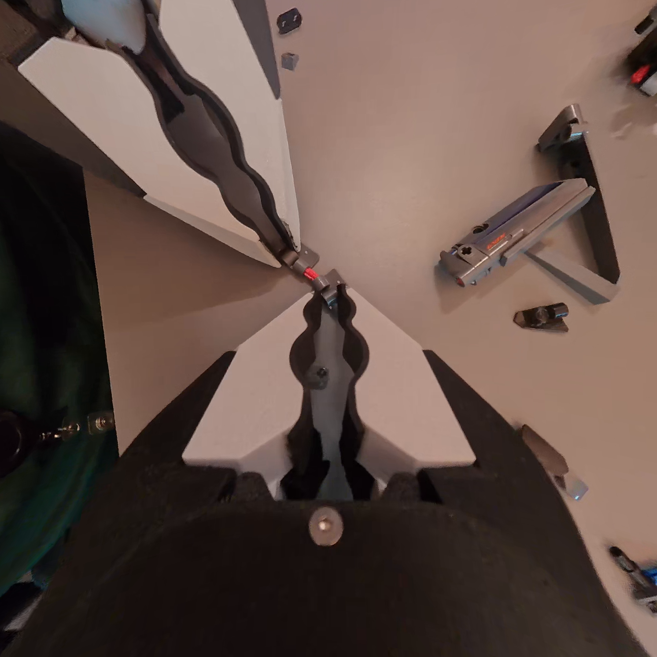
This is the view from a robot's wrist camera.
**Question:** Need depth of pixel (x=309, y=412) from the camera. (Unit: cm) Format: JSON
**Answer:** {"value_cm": 7.6}

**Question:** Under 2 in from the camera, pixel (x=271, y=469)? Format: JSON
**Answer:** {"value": false}

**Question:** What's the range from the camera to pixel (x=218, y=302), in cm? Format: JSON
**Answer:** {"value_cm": 16.0}

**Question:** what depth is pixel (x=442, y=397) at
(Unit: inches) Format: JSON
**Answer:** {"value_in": 3.1}

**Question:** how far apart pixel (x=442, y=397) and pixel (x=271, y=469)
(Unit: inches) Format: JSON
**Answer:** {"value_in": 1.8}

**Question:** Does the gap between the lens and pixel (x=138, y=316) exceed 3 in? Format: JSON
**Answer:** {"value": true}

